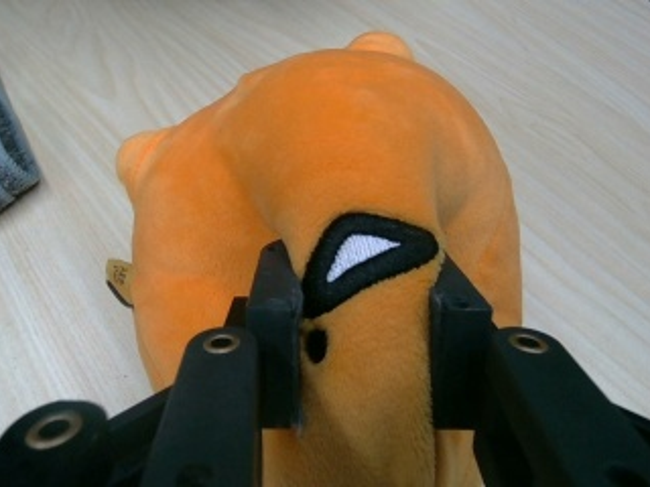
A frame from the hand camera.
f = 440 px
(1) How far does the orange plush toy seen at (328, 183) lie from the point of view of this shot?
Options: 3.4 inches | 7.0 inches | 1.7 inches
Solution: 3.4 inches
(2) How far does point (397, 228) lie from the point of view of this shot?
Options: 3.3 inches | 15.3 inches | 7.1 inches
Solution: 3.3 inches
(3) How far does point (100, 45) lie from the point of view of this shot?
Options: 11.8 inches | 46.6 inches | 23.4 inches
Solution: 11.8 inches
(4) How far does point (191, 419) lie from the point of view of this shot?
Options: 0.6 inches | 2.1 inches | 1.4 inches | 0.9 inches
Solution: 2.1 inches
